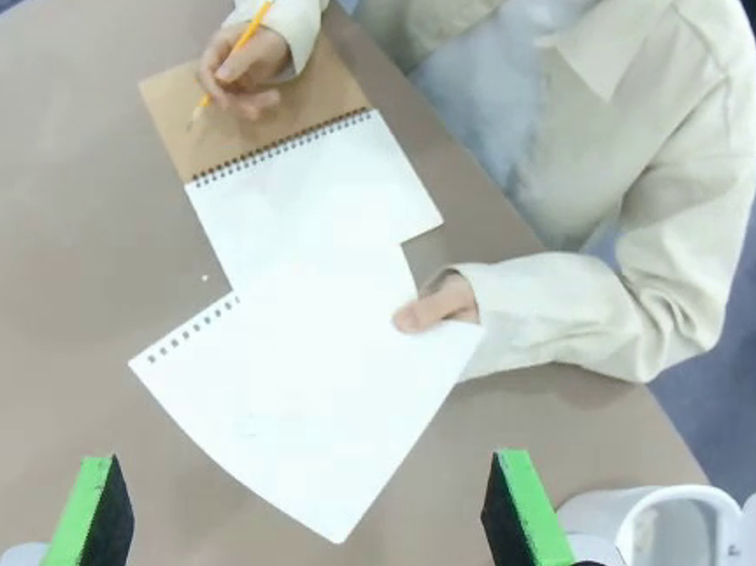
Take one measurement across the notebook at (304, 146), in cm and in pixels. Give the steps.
Actual size ~ 20.6 cm
Edge pixels: (189, 199), (378, 113)
Size in pixels = sqrt((378 - 189)**2 + (199 - 113)**2) = 208 px
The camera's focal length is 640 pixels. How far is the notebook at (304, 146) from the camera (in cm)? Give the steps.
Distance = focal length * actual size / size in pixels = 640 * 20.6 / 208 = 63.4 cm
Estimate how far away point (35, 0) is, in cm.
62.1
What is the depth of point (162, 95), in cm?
60.2
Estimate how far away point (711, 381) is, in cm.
155.4
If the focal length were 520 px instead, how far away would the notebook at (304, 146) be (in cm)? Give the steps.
Distance = focal length * actual size / size in pixels = 520 * 20.6 / 208 = 51.5 cm
